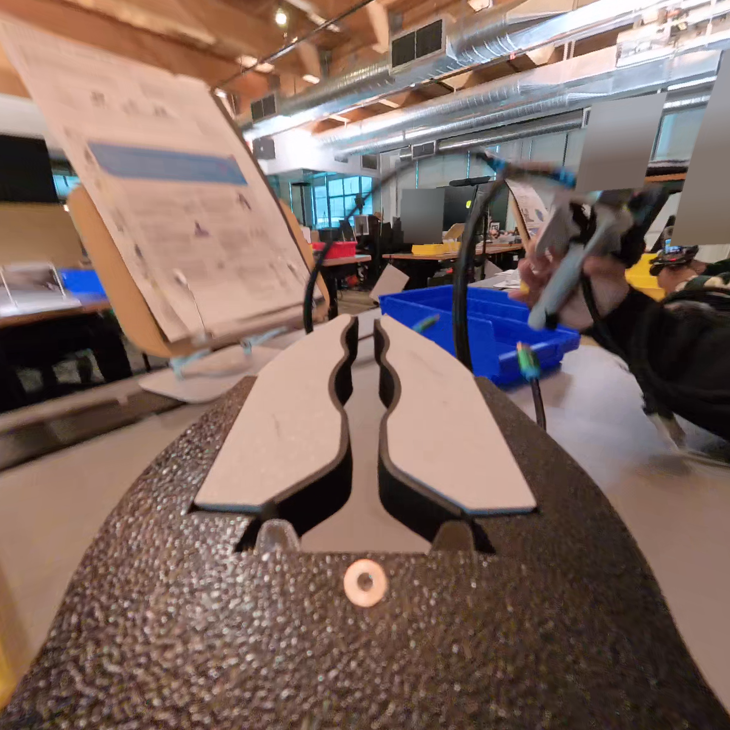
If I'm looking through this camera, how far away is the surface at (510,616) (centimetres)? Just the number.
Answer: 4.7
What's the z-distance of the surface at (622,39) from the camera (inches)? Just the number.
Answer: 153.1
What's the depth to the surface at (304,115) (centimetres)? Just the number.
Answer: 477.0
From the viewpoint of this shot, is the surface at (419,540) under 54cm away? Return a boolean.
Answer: True
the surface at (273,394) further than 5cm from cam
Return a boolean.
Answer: True
